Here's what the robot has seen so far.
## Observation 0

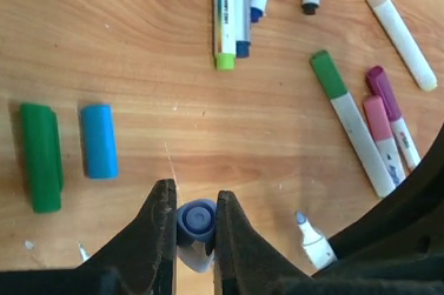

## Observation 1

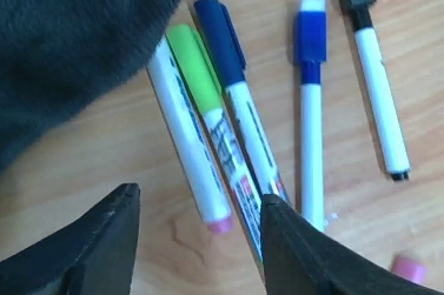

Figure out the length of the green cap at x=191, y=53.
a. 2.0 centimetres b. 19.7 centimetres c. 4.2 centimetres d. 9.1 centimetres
c
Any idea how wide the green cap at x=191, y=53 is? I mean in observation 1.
1.4 centimetres
